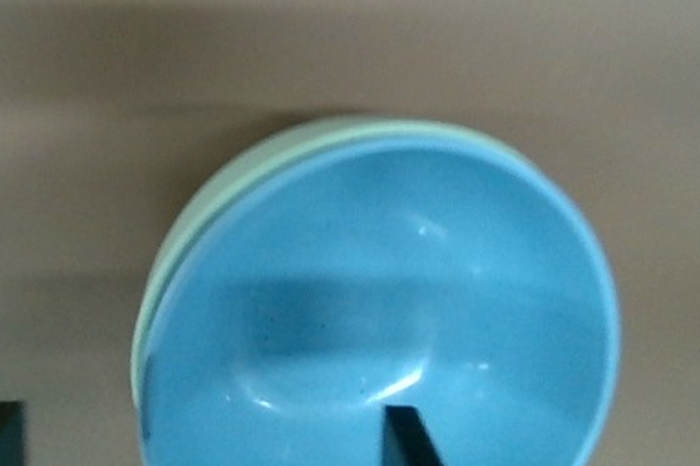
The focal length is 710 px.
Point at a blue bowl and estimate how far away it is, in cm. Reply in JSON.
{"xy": [403, 264], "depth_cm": 24.6}
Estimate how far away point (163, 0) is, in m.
0.209
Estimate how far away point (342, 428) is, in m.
0.249
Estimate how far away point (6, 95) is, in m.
0.209
